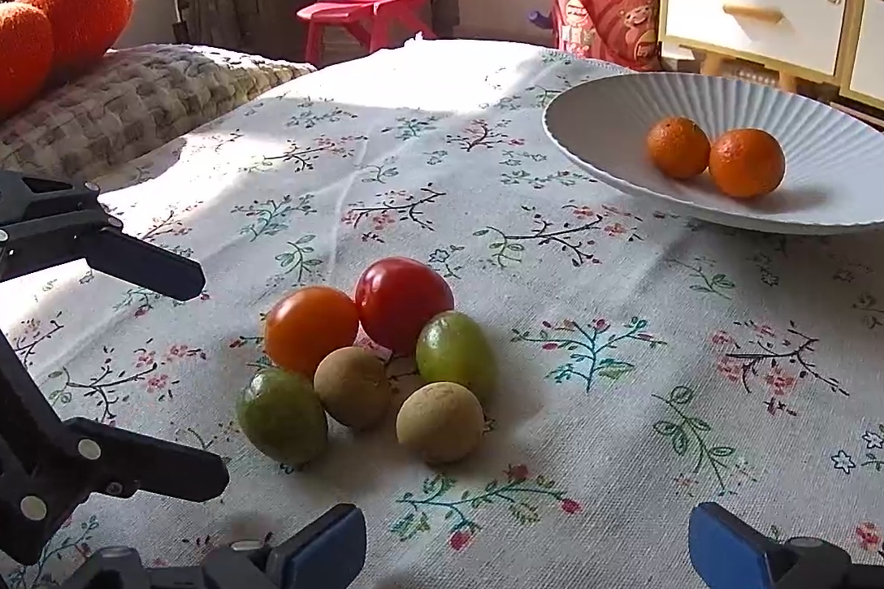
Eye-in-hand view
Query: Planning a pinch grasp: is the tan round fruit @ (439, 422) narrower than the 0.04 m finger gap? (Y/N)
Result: Y.
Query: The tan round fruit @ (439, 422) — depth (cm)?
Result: I'd say 17.7 cm.
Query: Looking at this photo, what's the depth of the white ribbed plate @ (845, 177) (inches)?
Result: Somewhere near 11.6 in.
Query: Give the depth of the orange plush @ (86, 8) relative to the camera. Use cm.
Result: The orange plush @ (86, 8) sits about 36.7 cm away.
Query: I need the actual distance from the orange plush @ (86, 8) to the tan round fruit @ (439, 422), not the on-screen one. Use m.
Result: 0.551 m or so.
